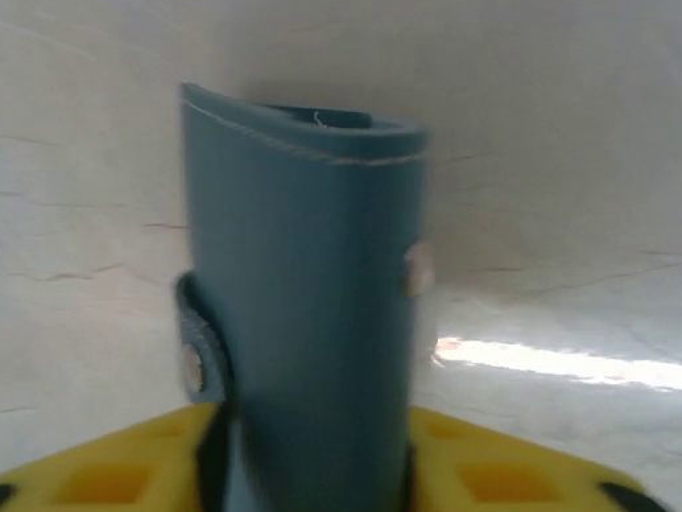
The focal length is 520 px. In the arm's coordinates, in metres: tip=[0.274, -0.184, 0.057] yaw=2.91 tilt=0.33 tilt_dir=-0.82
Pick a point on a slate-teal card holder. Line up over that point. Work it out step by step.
Slate-teal card holder: at (302, 300)
Going straight down, the gripper lands at: (305, 431)
Gap right in the image ≈ -0.001 m
Gap up in the image ≈ 0.025 m
Image right, in the arm's axes = (cos(yaw), sin(yaw)) = (cos(2.91), sin(2.91)) = (-0.973, 0.230)
Image up, in the arm's axes = (-sin(yaw), cos(yaw)) = (-0.230, -0.973)
Move = gap right × image right + gap up × image up = -0.001 × (-0.973, 0.230) + 0.025 × (-0.230, -0.973) = (-0.005, -0.025) m
Goal = tip + move = (0.274, -0.184) + (-0.005, -0.025) = (0.269, -0.209) m
Distance to move = √((-0.005)² + (-0.025)²) = 0.025 m
Already lined up (within 0.02 m)? 0.025 ≥ 0.02, so no
